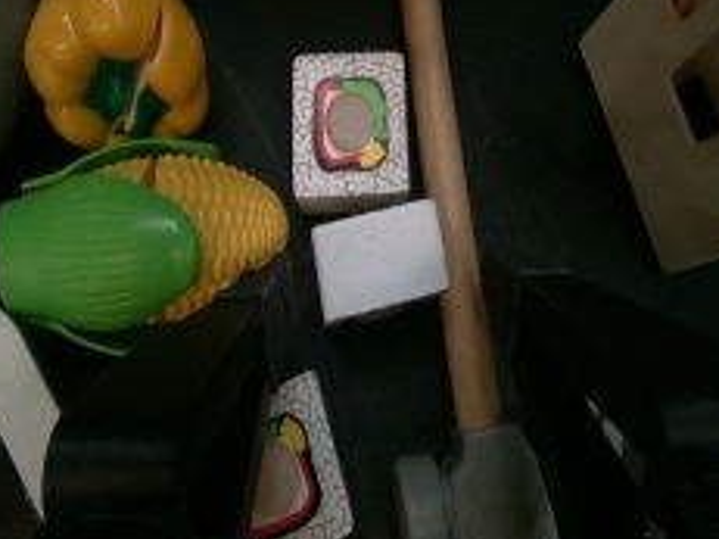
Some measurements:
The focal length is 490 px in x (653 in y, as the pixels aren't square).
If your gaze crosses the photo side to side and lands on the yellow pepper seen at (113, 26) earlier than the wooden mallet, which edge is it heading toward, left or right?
right
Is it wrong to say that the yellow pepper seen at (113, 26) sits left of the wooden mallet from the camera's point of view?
no
